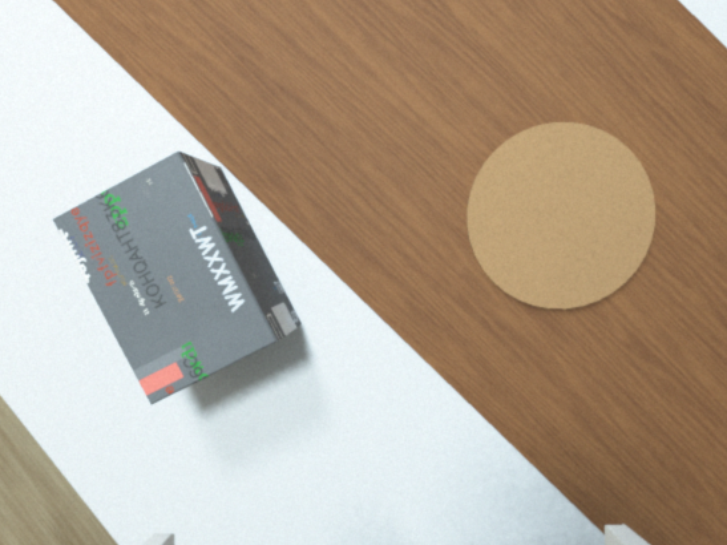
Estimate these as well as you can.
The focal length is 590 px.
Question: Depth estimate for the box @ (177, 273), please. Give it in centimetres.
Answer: approximately 26.5 centimetres

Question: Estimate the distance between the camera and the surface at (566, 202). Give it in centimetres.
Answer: approximately 30.0 centimetres

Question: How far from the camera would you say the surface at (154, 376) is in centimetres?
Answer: approximately 26.9 centimetres

